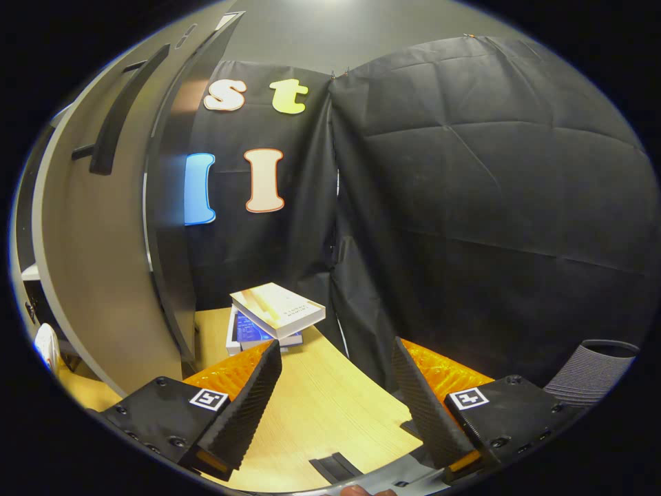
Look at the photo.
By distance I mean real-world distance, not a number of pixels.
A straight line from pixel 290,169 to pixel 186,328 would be 30.4 inches long.
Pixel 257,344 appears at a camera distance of 19.0 inches.
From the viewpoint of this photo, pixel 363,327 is 33.6 inches away.
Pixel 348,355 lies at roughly 36.5 inches from the camera.
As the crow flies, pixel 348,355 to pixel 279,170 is 38.8 inches.
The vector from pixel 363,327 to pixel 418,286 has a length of 13.6 inches.
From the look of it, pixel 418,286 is 25.4 inches from the camera.
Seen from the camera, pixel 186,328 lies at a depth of 13.4 inches.
